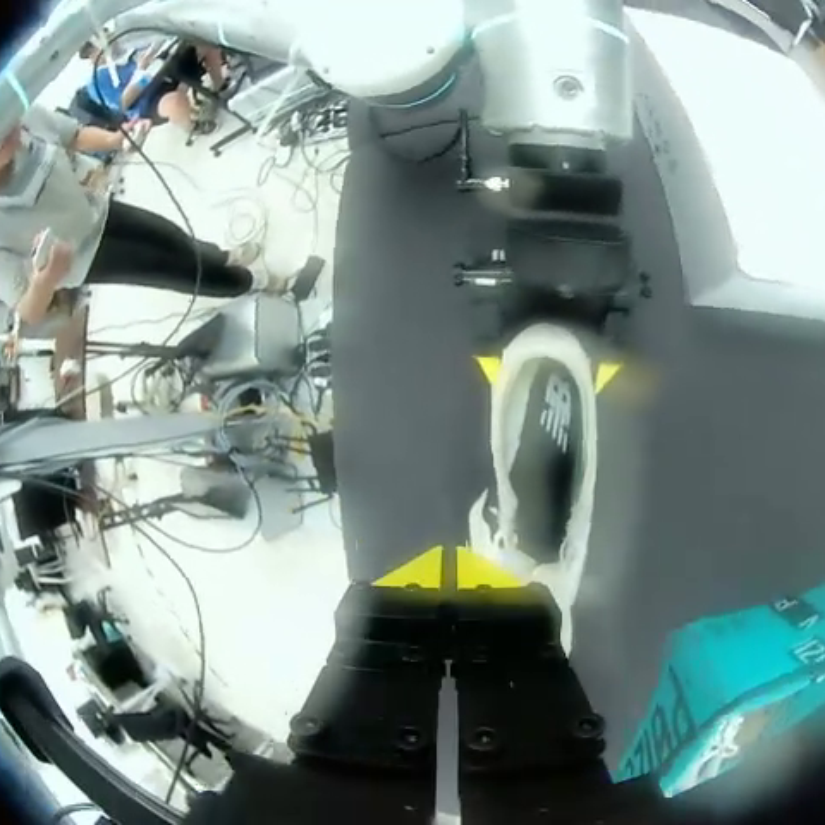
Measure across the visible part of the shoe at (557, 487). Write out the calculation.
Physical size ~ 6.8 cm
Endpoints: (496, 478), (593, 493)
Size in the image = sqrt((593 - 496)**2 + (493 - 478)**2) = 98 px
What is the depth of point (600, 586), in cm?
32.5
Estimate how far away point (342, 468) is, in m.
0.381
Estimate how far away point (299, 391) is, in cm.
112.6
